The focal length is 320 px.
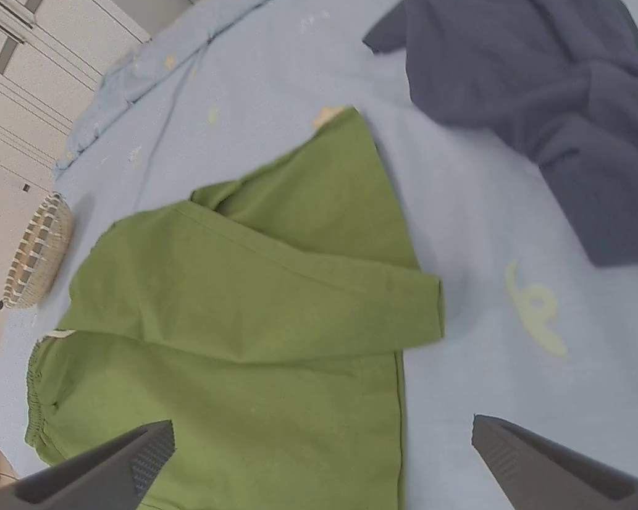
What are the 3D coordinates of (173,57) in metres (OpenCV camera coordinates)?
(-0.352, -0.486, 0.671)

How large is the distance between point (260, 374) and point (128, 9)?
1.485 metres

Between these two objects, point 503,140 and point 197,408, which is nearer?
point 503,140

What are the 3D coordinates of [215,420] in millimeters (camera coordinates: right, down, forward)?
(-74, 118, 205)

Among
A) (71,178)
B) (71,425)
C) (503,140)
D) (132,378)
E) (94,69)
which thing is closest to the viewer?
(503,140)

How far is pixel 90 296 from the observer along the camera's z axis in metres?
0.299

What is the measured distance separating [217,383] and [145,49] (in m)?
1.024

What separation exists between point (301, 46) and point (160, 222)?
0.292 m

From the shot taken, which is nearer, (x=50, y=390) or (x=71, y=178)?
(x=50, y=390)

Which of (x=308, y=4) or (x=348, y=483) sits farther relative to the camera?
(x=308, y=4)

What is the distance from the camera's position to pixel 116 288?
287mm

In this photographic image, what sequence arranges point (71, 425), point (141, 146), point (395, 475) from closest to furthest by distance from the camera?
point (395, 475) → point (71, 425) → point (141, 146)

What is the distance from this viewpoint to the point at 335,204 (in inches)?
9.10

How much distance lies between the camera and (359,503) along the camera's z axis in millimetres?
142

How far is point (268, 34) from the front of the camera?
1.518 feet

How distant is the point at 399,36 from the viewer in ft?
0.905

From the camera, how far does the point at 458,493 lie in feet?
0.414

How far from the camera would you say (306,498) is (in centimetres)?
15.5

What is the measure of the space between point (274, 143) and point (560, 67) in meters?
0.253

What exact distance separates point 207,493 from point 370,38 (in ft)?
1.389

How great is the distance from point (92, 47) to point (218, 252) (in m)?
1.483

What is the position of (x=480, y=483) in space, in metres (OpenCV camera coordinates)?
(0.079, 0.110, 0.124)

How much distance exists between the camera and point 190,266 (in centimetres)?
27.0
